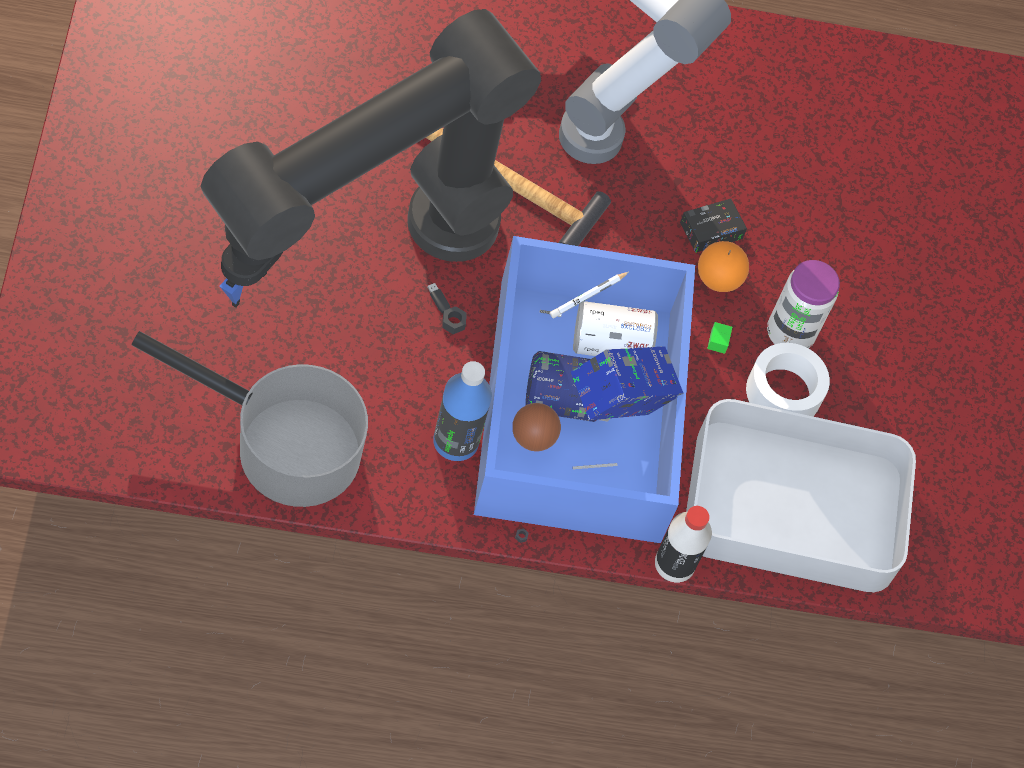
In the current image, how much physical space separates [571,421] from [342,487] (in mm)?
344

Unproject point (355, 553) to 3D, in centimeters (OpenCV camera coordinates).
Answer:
(-25.5, 27.6, 370.6)

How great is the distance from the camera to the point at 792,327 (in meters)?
3.23

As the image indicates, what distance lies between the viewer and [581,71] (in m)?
3.49

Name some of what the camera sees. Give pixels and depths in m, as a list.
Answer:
- plug (438,298): 3.246 m
- jar (804,304): 3.180 m

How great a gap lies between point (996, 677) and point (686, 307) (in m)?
1.01

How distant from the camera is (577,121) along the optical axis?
3.35 meters

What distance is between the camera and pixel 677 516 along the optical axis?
118.71 inches

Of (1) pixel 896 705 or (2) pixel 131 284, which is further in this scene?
(1) pixel 896 705

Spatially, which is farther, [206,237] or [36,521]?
[36,521]

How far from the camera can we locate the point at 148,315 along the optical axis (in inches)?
125.10

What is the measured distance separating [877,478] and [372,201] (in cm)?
83.1

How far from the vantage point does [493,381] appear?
3119mm

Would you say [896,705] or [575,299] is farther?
[896,705]

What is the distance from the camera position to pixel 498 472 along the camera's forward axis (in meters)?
3.00

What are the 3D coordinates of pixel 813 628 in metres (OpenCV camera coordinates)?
(0.498, 0.404, 3.754)

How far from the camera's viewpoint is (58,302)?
124.72 inches

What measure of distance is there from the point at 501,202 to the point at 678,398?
38.9 cm
